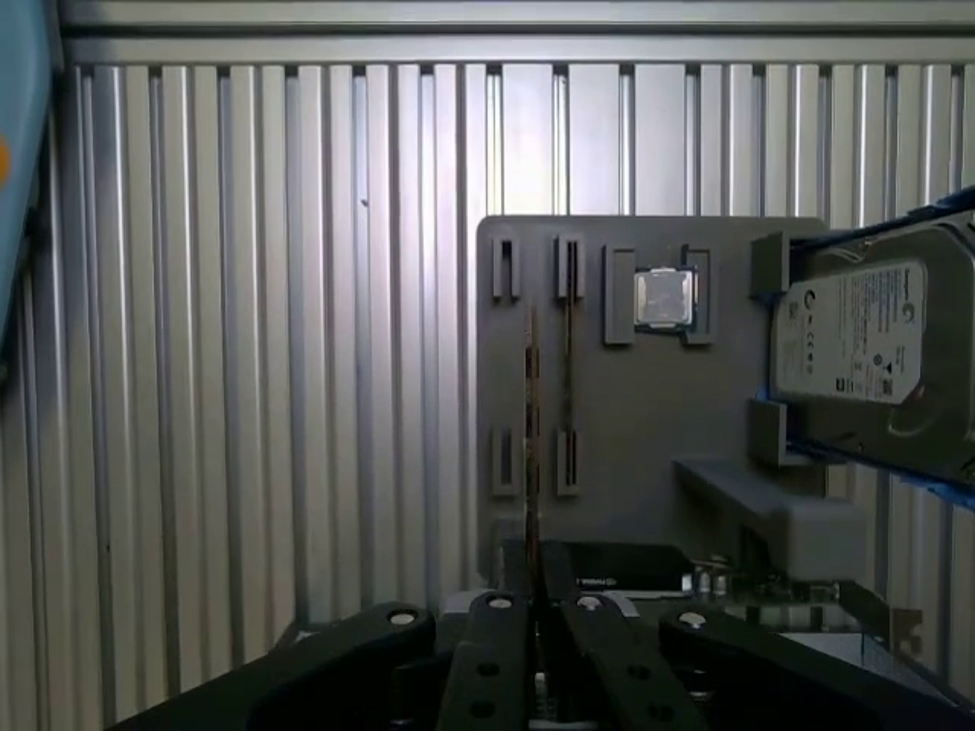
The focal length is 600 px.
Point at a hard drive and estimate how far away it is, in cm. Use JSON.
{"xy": [870, 341], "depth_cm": 26.0}
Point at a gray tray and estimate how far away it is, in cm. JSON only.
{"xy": [611, 504], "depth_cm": 35.2}
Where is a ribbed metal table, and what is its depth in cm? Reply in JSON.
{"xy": [273, 383], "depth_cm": 35.5}
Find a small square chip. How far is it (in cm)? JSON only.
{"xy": [663, 297], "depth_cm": 33.9}
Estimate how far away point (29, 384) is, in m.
0.354
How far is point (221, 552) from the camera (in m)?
0.359
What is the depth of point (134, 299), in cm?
35.2
